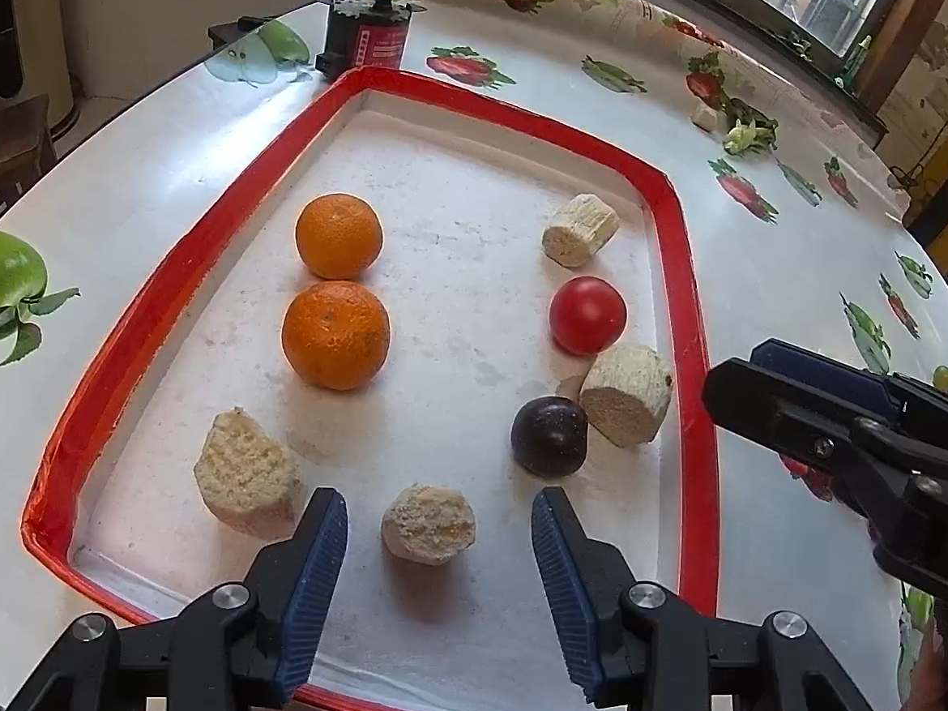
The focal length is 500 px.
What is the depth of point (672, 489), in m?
0.179
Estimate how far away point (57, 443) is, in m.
0.110
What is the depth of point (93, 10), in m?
1.110
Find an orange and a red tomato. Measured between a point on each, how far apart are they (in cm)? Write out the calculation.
Orange: pixel (334, 324), depth ≈ 15.2 cm
Red tomato: pixel (586, 313), depth ≈ 19.0 cm
Difference across the image ≈ 9.1 cm
Depth difference = 19.0 - 15.2 = 3.8 cm
Distance = sqrt(difference across the image^2 + depth difference^2) = sqrt(9.1^2 + 3.8^2) = 9.9 cm
